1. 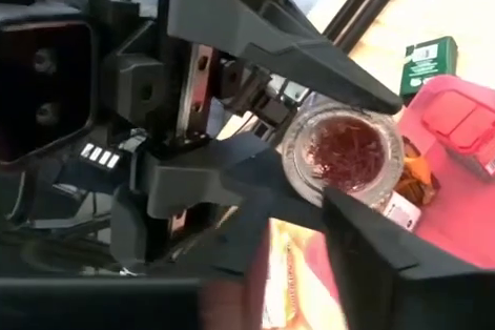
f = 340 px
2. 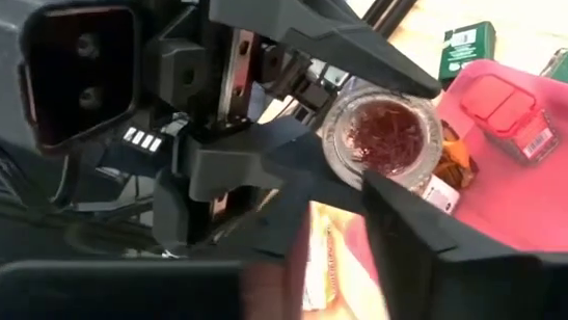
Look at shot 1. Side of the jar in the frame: right.
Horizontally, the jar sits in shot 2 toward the right.
